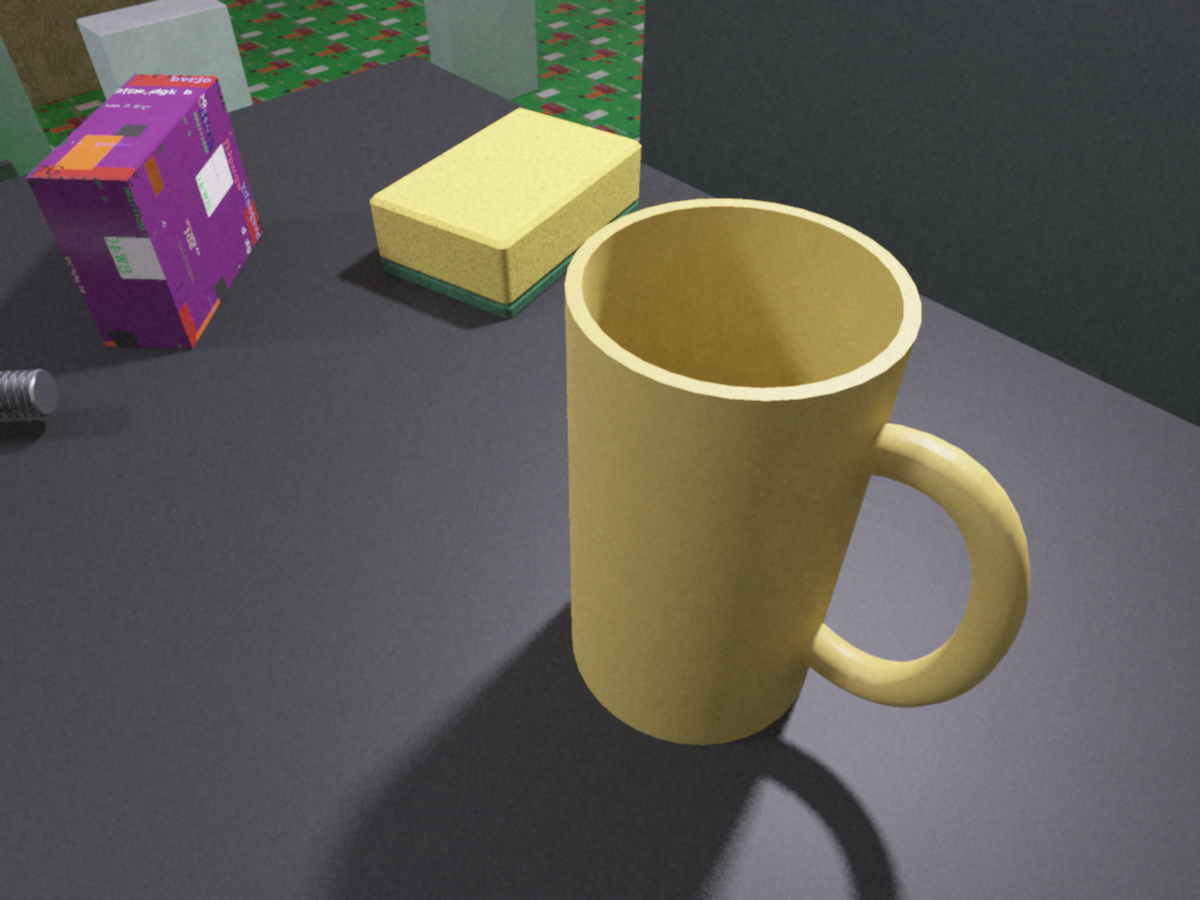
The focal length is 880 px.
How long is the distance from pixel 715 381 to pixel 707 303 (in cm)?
2.4

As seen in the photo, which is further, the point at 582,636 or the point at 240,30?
the point at 240,30

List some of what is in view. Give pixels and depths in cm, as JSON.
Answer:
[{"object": "mug", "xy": [751, 473], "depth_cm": 15.3}, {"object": "sponge", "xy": [506, 209], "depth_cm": 34.4}]

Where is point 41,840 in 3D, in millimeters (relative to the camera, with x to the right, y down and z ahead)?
(-128, 90, 203)

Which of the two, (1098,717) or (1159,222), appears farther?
(1159,222)

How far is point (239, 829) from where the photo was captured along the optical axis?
0.672 ft

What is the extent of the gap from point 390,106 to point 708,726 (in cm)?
40.6

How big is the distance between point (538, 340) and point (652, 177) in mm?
142

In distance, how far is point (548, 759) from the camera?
218 millimetres

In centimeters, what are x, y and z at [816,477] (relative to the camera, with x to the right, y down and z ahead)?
(3.9, 0.5, 15.8)

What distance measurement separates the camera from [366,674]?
0.770 ft

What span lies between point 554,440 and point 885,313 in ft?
0.485

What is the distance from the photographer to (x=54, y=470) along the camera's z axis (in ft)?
0.943

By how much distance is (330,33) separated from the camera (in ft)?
9.698

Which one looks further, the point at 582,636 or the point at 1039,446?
the point at 1039,446

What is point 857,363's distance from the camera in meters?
0.188

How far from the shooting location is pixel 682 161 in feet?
2.391

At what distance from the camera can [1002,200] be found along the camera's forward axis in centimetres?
54.8
